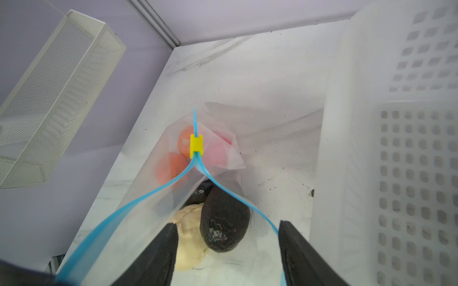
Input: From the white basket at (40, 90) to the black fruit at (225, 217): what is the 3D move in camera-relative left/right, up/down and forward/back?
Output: 41.0 centimeters right, 18.6 centimeters down, 16.4 centimeters back
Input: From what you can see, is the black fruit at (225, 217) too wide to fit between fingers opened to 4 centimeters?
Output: yes
